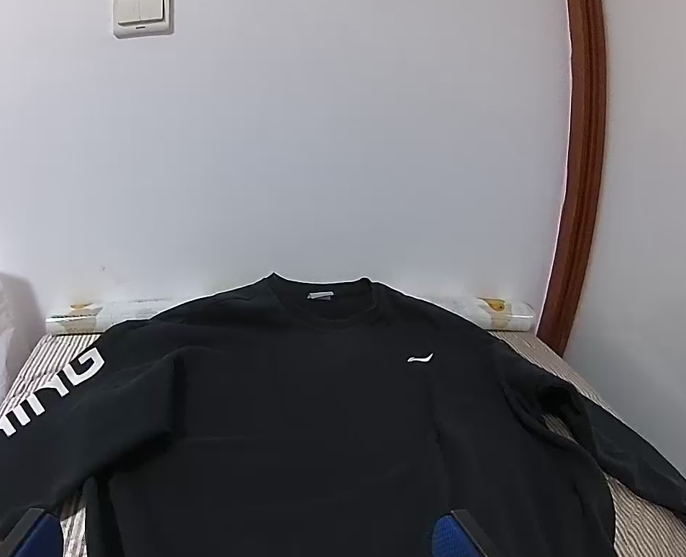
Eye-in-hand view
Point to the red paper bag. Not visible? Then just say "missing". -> missing
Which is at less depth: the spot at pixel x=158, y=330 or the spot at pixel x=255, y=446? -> the spot at pixel x=255, y=446
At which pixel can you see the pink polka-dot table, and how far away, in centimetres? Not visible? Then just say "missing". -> missing
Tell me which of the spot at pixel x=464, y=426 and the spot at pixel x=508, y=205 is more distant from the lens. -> the spot at pixel x=508, y=205
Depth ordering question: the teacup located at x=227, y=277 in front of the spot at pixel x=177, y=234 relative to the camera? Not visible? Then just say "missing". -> missing
